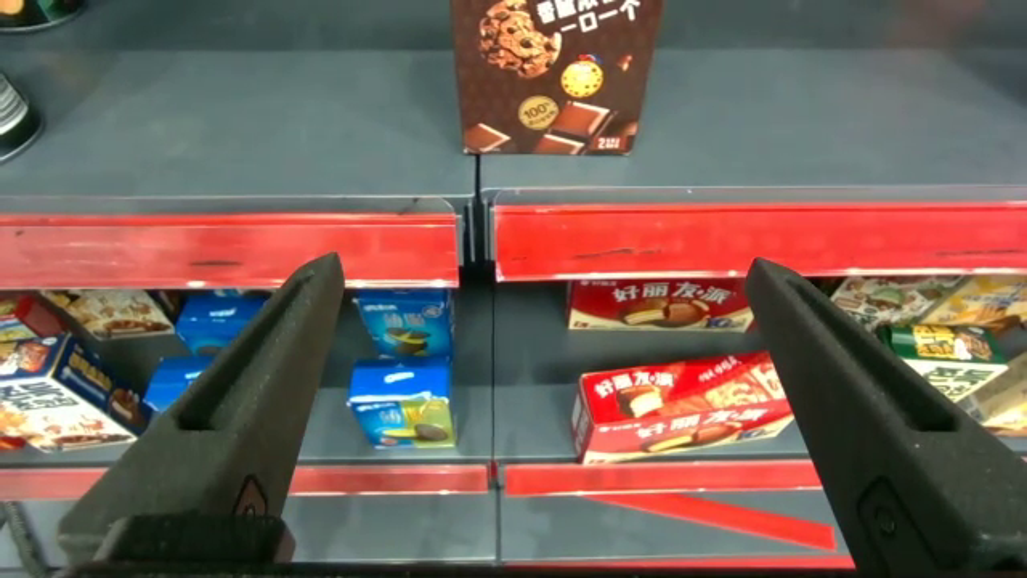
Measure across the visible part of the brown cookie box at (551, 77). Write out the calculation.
True size ≈ 9.6 cm
Edge pixels: (458, 77), (647, 77)
Apparent size = 647 − 458 = 189 px
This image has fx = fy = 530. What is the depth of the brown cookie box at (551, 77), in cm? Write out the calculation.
Depth = focal length × true size / apparent size = 530 × 9.6 / 189 = 26.9 cm
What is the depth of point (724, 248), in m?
0.309
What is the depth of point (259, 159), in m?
0.288
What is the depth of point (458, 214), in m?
0.281
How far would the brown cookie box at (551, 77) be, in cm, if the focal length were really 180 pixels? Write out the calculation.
Depth = focal length × true size / apparent size = 180 × 9.6 / 189 = 9.1 cm
